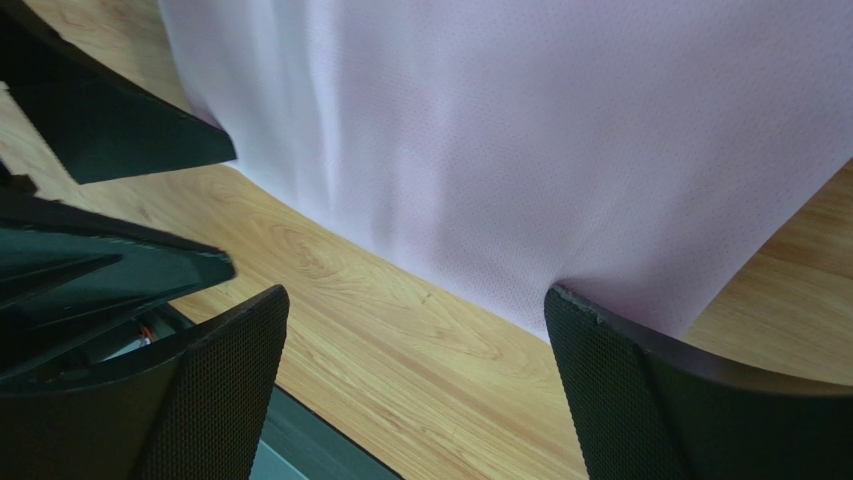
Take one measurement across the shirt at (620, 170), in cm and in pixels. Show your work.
Real size ≈ 22.9 cm
Opposite edges: (238, 170), (838, 170)
Apparent size = 838 - 238 = 600 px
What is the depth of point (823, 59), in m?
0.085
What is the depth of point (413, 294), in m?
0.199
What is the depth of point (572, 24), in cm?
10.6
